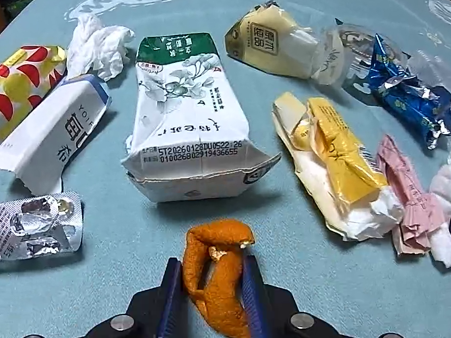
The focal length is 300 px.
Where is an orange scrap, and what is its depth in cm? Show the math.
Position in the image: (221, 241)
Edges: (214, 329), (220, 219)
Size in the image = √((220 − 214)² + (329 − 219)²) = 110 px
Actual size ≈ 4.5 cm
Distance = focal length × actual size ÷ size in the image = 300 × 4.5 ÷ 110 = 12.3 cm
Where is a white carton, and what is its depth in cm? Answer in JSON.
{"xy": [188, 146], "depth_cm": 12.0}
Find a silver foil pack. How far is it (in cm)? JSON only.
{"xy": [38, 226], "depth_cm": 11.5}
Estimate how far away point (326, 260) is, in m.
0.131
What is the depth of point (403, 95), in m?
0.178
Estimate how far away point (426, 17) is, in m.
0.339
